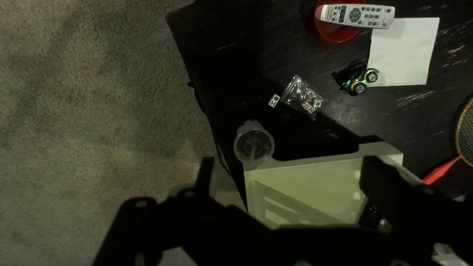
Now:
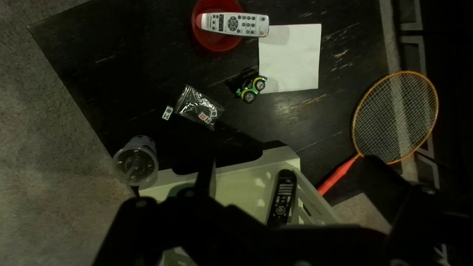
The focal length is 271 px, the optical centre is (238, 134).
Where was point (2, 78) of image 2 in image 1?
[110, 64]
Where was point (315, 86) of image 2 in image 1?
[423, 82]
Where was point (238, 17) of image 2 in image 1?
[361, 8]
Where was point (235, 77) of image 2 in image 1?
[342, 69]
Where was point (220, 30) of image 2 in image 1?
[340, 21]
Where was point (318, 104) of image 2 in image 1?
[423, 101]
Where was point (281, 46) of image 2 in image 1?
[394, 40]
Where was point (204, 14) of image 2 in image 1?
[325, 6]
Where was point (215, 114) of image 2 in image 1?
[319, 104]
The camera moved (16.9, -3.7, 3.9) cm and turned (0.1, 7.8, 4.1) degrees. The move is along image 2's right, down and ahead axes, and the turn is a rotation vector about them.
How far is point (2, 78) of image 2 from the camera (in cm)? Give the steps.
Same point in image 1: (110, 64)
Lens distortion: small
Corrected for the turn = (110, 64) rotated by (-0.1, -7.8, -4.1) degrees = (56, 70)
Disparity in x = 56 - 2 = 54 px
Pixels from centre = 56 - 238 = -182 px
Depth = (focal length * move right - pixels from centre * move ahead) / disparity = (271 * 16.9 - (-182) * 3.9) / 54 = (4579.9 - (-709.8)) / 54 = 5289.7 / 54 = 98.0 cm
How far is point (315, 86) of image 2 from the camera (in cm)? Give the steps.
Same point in image 1: (423, 82)
Lens distortion: small
Corrected for the turn = (423, 82) rotated by (-0.1, -7.8, -4.1) degrees = (369, 76)
Disparity in x = 369 - 315 = 54 px
Pixels from centre = 369 - 238 = 131 px
Depth = (focal length * move right - pixels from centre * move ahead) / disparity = (271 * 16.9 - 131 * 3.9) / 54 = (4579.9 - 510.9) / 54 = 4069 / 54 = 75.4 cm
